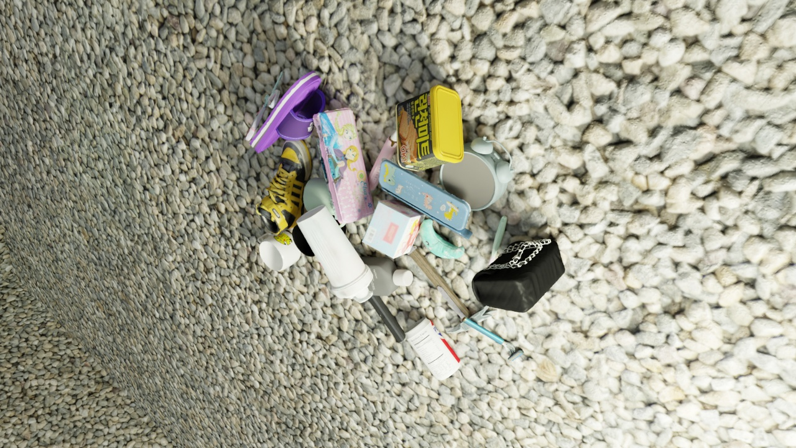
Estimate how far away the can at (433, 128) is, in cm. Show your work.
Edges: (431, 87), (431, 168)
Real span parallel to the image plane ≈ 14.4 cm
Span in pixels = 168 − 87 = 81 px
Focal length ≈ 570 px
Depth = focal length × real span ÷ span in pixels = 570 × 14.4 ÷ 81 = 101.3 cm
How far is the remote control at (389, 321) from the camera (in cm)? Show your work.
Edges: (372, 296), (403, 340)
Real span parallel to the image plane ≈ 13.2 cm
Span in pixels = √((403 − 372)² + (340 − 296)²) = 54 px
Depth = focal length × real span ÷ span in pixels = 570 × 13.2 ÷ 54 = 139.3 cm
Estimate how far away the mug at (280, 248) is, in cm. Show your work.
Edges: (266, 234), (284, 270)
Real span parallel to the image plane ≈ 10.4 cm
Span in pixels = √((284 − 266)² + (270 − 234)²) = 40 px
Depth = focal length × real span ÷ span in pixels = 570 × 10.4 ÷ 40 = 148.2 cm
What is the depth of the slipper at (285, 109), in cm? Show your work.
Edges: (317, 73), (253, 148)
Real span parallel to the image plane ≈ 21.3 cm
Span in pixels = √((317 − 253)² + (148 − 73)²) = 99 px
Depth = focal length × real span ÷ span in pixels = 570 × 21.3 ÷ 99 = 122.6 cm
